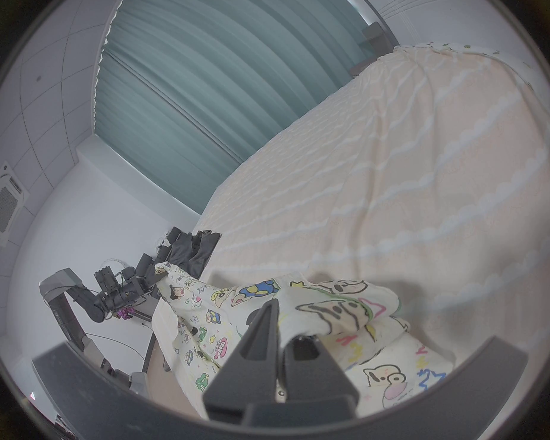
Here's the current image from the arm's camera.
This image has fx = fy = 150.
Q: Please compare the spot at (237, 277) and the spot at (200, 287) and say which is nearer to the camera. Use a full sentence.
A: When the spot at (237, 277) and the spot at (200, 287) are compared by distance to the camera, the closer is the spot at (200, 287).
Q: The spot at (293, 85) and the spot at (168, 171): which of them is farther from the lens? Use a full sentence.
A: In terms of distance to the camera, between the spot at (293, 85) and the spot at (168, 171) the larger belongs to the spot at (168, 171).
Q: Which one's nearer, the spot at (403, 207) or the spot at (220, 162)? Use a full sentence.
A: Looking at the spot at (403, 207) and the spot at (220, 162), what sits nearer the lens is the spot at (403, 207).
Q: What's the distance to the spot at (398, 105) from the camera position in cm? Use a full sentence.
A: Along the camera's viewing axis, the spot at (398, 105) is 22.0 centimetres out.
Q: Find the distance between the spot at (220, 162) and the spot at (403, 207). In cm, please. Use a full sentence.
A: The spot at (403, 207) lies at a distance from the spot at (220, 162) of about 192.0 centimetres.
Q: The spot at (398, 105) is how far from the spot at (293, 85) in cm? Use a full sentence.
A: The Euclidean distance from the spot at (293, 85) to the spot at (398, 105) measures 117.2 centimetres.
